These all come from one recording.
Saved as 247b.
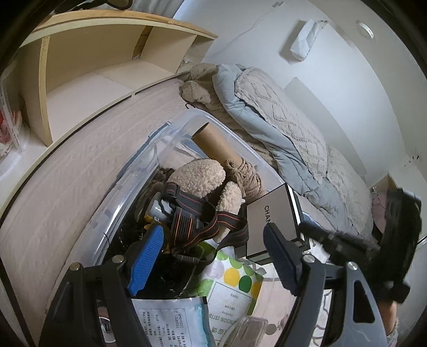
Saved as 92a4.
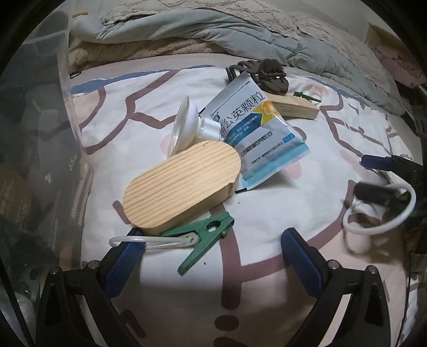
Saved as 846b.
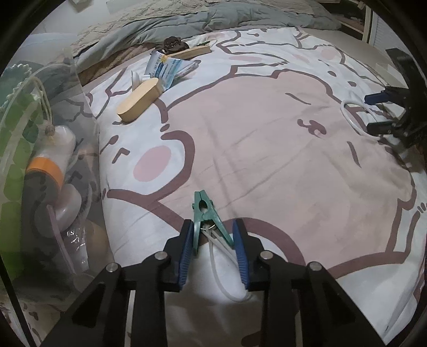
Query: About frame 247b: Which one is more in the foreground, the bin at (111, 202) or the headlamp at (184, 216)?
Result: The bin.
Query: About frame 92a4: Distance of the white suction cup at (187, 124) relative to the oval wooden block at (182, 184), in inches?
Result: 1.7 inches.
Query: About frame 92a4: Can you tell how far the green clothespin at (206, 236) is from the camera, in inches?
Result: 4.1 inches.
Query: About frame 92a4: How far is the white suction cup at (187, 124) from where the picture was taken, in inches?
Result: 4.4 inches.
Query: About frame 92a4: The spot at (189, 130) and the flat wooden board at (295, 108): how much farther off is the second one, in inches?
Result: 1.9 inches.
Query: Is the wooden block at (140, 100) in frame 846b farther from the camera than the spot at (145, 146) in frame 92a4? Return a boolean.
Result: True
